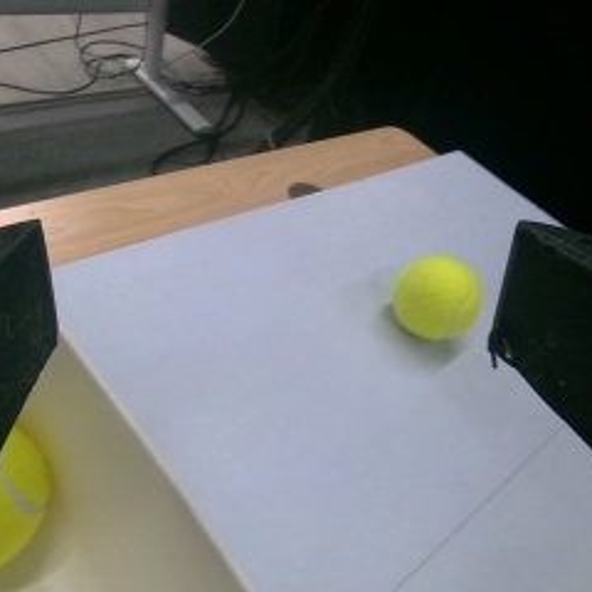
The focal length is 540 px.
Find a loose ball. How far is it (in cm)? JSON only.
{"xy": [437, 297], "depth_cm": 39.3}
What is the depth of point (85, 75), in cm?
202.5
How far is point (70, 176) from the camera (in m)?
1.584
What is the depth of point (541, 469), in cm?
37.3
